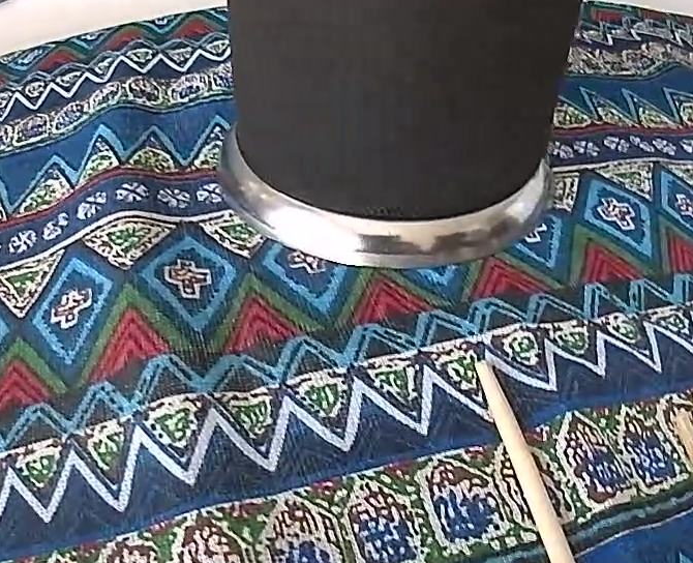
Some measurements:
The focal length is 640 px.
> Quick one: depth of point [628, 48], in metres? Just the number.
0.325
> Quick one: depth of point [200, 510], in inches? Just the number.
5.2
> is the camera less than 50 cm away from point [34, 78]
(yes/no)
yes
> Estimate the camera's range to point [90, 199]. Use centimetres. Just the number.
20.6
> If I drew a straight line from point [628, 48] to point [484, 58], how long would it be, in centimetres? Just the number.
22.4
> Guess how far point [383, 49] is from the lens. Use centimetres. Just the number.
15.1
